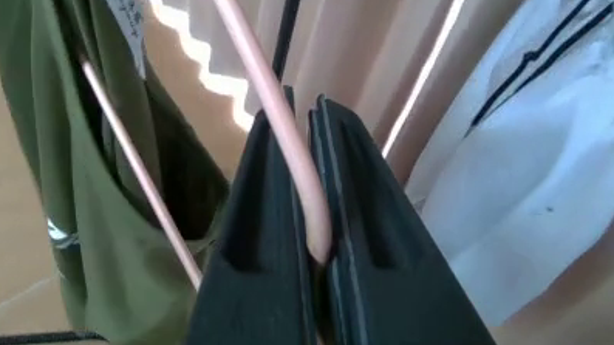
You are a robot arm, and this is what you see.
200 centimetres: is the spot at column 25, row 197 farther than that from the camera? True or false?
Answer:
False
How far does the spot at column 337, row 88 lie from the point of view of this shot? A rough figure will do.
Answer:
Around 102 centimetres
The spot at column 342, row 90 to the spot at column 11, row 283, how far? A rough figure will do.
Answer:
Around 80 centimetres
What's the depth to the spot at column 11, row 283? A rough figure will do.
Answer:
Around 103 centimetres
